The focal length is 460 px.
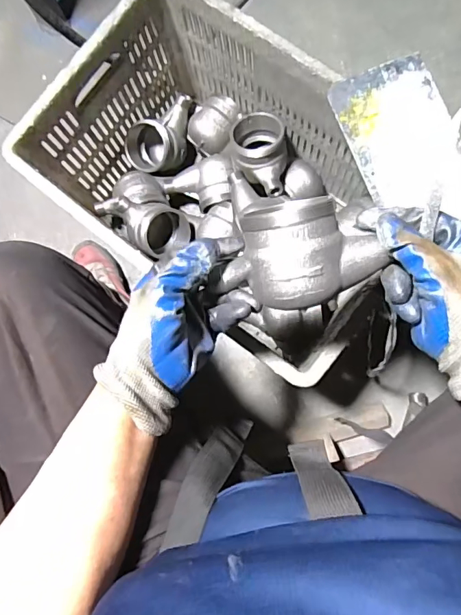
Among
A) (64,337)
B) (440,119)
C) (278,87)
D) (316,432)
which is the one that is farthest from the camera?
(316,432)

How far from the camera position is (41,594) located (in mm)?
277

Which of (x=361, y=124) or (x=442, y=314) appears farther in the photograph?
(x=361, y=124)

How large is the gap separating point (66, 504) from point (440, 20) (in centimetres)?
91.3

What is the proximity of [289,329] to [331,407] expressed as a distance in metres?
0.170

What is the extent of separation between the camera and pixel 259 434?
748mm

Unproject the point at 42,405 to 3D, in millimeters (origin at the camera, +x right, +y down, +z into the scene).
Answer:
(-140, 73, 339)

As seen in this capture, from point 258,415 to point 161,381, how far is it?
444 mm

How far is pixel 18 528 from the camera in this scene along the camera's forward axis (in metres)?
0.305

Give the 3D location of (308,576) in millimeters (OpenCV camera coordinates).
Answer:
(36, 123, 209)

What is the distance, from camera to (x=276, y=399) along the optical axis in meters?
0.757

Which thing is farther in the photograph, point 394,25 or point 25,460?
point 394,25

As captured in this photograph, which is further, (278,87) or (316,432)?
(316,432)

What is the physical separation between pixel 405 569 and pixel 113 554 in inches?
7.70

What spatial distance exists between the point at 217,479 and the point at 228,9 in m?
0.534

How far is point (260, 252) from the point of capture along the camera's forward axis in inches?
13.84

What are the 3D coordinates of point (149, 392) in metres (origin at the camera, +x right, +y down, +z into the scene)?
(-0.059, 0.062, 0.331)

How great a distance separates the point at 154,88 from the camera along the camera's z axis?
2.345ft

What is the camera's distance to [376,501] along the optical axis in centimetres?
31.2

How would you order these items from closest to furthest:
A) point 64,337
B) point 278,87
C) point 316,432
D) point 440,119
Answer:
point 64,337
point 440,119
point 278,87
point 316,432

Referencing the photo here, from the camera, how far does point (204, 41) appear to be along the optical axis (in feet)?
2.081

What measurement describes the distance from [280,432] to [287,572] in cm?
54.1

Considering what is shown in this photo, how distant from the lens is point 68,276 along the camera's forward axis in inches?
14.91
